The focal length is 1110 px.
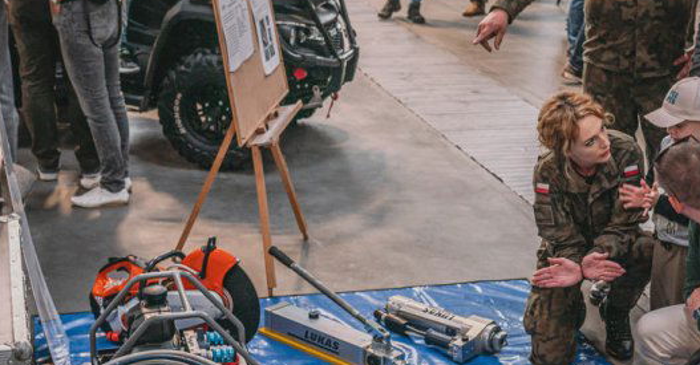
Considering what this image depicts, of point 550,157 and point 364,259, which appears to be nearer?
point 550,157

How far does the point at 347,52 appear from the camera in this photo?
661 centimetres

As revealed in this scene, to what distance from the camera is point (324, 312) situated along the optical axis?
15.7 ft

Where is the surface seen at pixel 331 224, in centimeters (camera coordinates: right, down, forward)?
(-9, 22, 581)

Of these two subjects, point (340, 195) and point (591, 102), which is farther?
point (340, 195)

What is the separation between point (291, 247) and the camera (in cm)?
552

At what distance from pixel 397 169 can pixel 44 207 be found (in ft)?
6.57

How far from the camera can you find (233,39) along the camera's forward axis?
487cm

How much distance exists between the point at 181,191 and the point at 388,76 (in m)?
2.82

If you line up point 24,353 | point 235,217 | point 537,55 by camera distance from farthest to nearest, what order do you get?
point 537,55 > point 235,217 > point 24,353

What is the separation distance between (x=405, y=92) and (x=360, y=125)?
86cm

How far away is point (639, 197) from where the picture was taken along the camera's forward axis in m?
4.08

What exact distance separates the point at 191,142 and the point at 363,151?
1.10 m

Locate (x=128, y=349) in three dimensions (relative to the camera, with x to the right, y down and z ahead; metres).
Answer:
(-0.65, 0.49, 3.36)

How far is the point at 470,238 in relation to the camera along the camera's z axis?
569 centimetres

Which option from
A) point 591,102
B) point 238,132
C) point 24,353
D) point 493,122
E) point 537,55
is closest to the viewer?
point 24,353

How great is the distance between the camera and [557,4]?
1136 cm

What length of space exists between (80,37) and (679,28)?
286 cm

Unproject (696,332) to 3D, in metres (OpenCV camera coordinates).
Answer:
(1.24, 0.54, 3.92)

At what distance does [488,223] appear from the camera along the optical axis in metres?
5.87

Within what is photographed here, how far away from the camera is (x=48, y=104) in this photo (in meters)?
6.04

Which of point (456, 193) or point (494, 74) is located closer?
point (456, 193)

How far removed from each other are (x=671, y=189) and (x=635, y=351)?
1.28m
